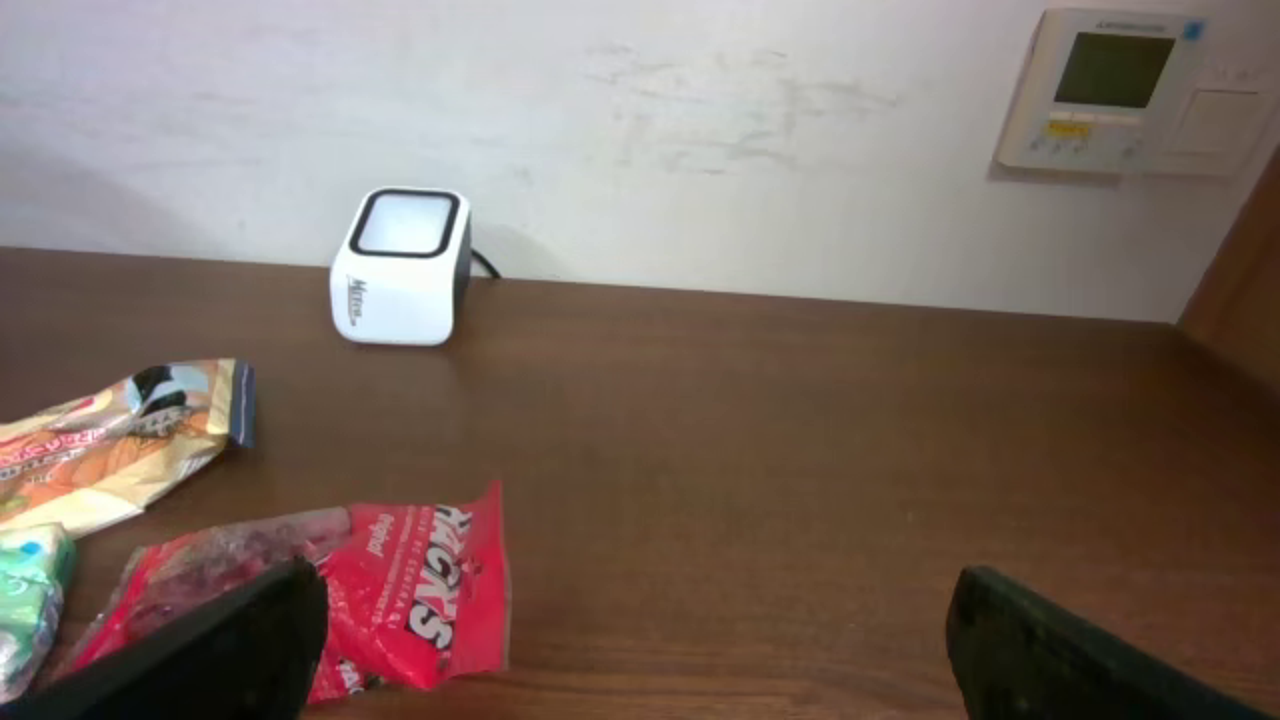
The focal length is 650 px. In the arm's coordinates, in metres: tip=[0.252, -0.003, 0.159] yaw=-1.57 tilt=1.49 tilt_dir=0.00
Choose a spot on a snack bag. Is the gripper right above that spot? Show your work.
Snack bag: pixel (101, 453)
Spot straight below the gripper: below the image
Gap right in the image ≈ -0.264 m
Gap up in the image ≈ 0.193 m
Image right, in the arm's axes = (cos(yaw), sin(yaw)) = (cos(-1.57), sin(-1.57)) = (0.001, -1.000)
Image up, in the arm's axes = (-sin(yaw), cos(yaw)) = (1.000, 0.001)
Move = gap right * image right + gap up * image up = -0.264 * (0.001, -1.000) + 0.193 * (1.000, 0.001) = (0.193, 0.264) m
Goal = tip + move = (0.252, -0.003) + (0.193, 0.264) = (0.445, 0.261) m
Length of the move = sqrt(0.193^2 + 0.264^2) = 0.327 m
Lined up (within 0.02 m)? 0.327 >= 0.02, so no
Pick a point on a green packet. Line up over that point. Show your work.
Green packet: pixel (37, 549)
Spot straight below the gripper: below the image
Gap right in the image ≈ -0.242 m
Gap up in the image ≈ 0.127 m
Image right, in the arm's axes = (cos(yaw), sin(yaw)) = (cos(-1.57), sin(-1.57)) = (0.001, -1.000)
Image up, in the arm's axes = (-sin(yaw), cos(yaw)) = (1.000, 0.001)
Move = gap right * image right + gap up * image up = -0.242 * (0.001, -1.000) + 0.127 * (1.000, 0.001) = (0.127, 0.242) m
Goal = tip + move = (0.252, -0.003) + (0.127, 0.242) = (0.379, 0.239) m
Length of the move = sqrt(0.127^2 + 0.242^2) = 0.273 m
Lined up to begin with (within 0.02 m)? 0.273 >= 0.02, so no
